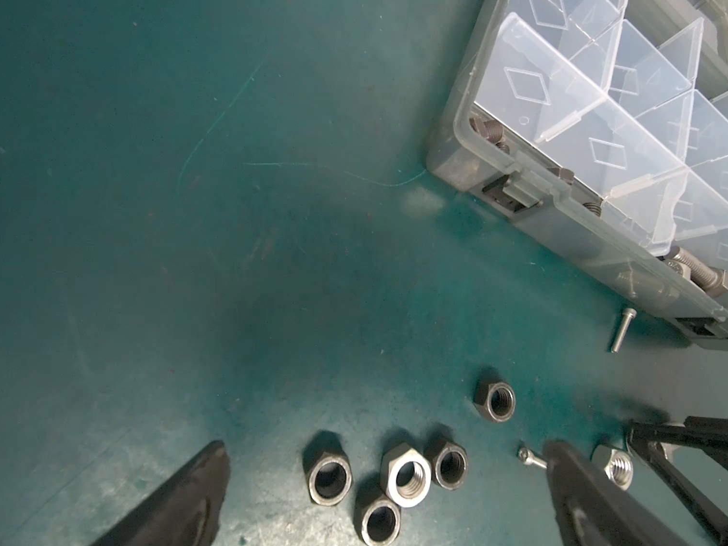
[request] Going to the silver nut at (405,466) after the silver bolt at (627,312), would the gripper head right or left?
(1) left
(2) right
[reply] 1
[request] To switch this shot from landscape to portrait, suppose you rotate it a quarter turn to the right, clockwise. Would the silver bolt at (627,312) then sit below or above the silver nut at (405,466)?
(1) below
(2) above
[reply] 1
[request] Suppose someone stood far beyond both objects, looking straight back toward the camera. Which would be farther from them, the silver nut at (405,466) or the silver bolt at (627,312)?
(1) the silver bolt
(2) the silver nut
[reply] 2
